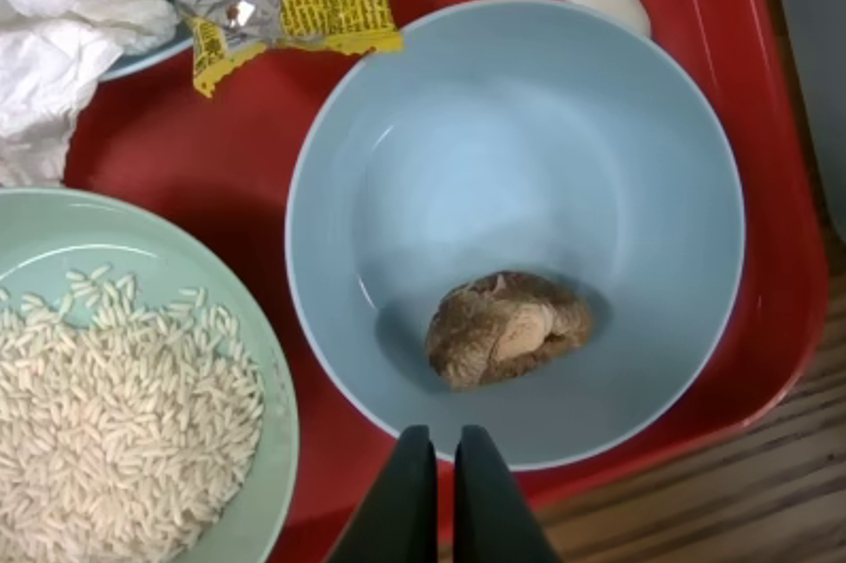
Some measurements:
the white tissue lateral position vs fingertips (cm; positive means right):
-10.6
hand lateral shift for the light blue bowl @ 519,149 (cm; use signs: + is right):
2.2
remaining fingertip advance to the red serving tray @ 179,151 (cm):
12.2
